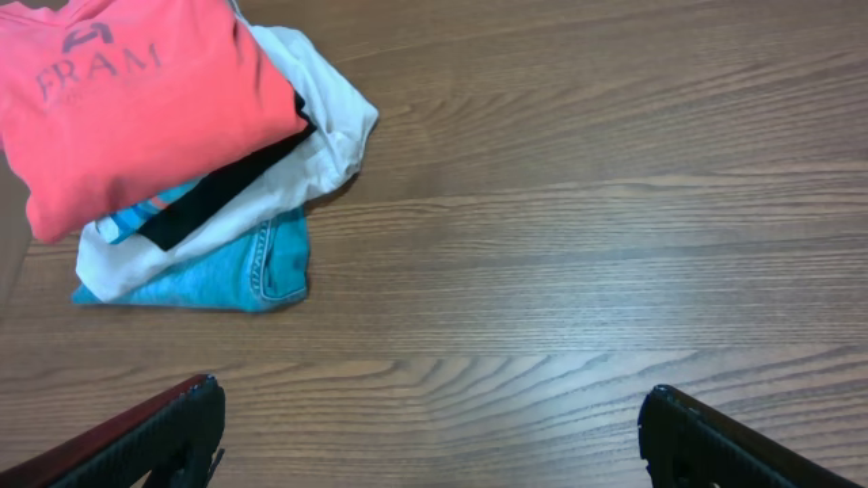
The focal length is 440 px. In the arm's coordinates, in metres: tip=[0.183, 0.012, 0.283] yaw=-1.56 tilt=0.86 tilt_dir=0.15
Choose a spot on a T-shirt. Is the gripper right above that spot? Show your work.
T-shirt: pixel (136, 94)
Spot straight below the gripper: (489, 421)
Error right in the image: about -0.246 m
Error up in the image: about 0.224 m
Image right, in the arm's axes = (cos(yaw), sin(yaw)) = (cos(-1.56), sin(-1.56)) = (0.011, -1.000)
Image up, in the arm's axes = (-sin(yaw), cos(yaw)) = (1.000, 0.011)
Move = error right * image right + error up * image up = -0.246 * (0.011, -1.000) + 0.224 * (1.000, 0.011) = (0.221, 0.248) m
New position = tip + move = (0.183, 0.012) + (0.221, 0.248) = (0.404, 0.260) m
Length of the move = sqrt(0.221^2 + 0.248^2) = 0.332 m
Lined up (within 0.02 m)? 0.332 >= 0.02, so no
